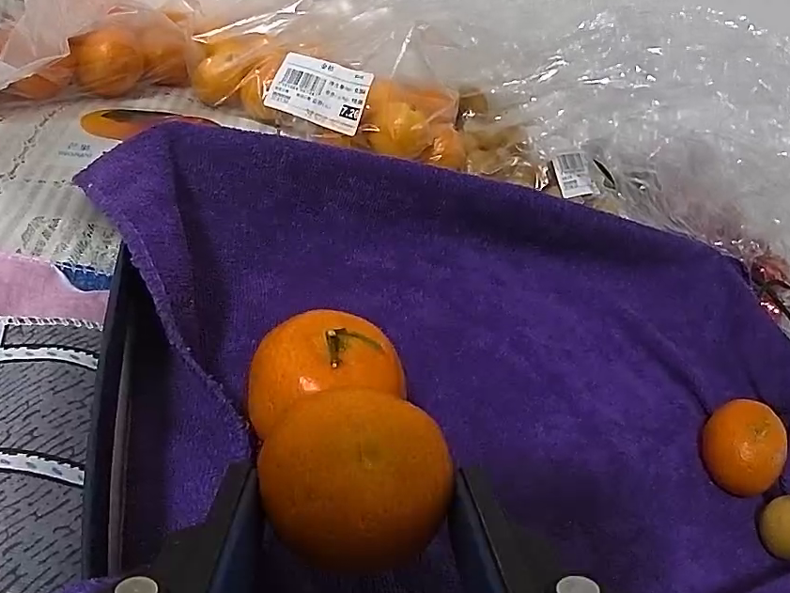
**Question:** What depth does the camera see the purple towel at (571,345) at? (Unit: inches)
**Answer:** Approximately 9.4 in

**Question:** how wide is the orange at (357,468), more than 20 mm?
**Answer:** Yes

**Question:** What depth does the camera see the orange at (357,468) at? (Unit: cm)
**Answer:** Approximately 10.5 cm

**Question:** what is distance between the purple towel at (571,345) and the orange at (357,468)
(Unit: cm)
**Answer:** Approximately 16.5 cm

